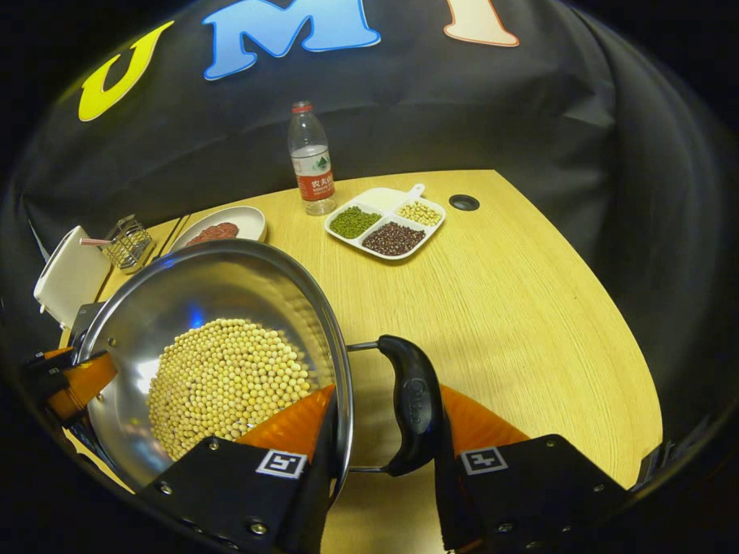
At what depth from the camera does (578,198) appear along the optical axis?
46.5cm

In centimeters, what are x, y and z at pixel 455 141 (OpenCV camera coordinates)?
(17.9, -32.6, 46.3)

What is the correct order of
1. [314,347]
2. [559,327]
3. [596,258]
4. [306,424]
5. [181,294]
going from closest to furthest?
[306,424], [314,347], [181,294], [559,327], [596,258]

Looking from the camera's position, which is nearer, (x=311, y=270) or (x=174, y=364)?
(x=174, y=364)

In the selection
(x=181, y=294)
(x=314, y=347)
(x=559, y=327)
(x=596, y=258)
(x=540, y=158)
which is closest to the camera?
(x=314, y=347)

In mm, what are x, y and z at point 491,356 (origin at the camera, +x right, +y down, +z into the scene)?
(126, 94, 238)

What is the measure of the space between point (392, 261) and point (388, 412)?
0.713 ft

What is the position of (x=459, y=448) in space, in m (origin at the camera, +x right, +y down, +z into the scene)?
(0.032, 0.071, 0.071)

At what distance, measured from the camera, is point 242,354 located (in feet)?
0.64

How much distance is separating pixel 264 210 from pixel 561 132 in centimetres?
69.0

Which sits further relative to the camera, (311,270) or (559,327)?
(311,270)

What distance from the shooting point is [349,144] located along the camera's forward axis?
466 mm

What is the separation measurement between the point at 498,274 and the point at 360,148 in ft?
1.27

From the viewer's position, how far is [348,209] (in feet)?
1.41

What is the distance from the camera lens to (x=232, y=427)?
5.88 inches

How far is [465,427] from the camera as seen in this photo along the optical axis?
0.280ft

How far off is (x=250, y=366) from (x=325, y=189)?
13.33 inches

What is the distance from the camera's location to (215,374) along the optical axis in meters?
0.18

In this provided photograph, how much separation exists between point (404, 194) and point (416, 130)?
0.17 metres

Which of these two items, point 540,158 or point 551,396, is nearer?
point 551,396

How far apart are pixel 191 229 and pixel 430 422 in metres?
0.52

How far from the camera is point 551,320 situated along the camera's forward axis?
9.96 inches

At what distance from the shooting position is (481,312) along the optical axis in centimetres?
27.7
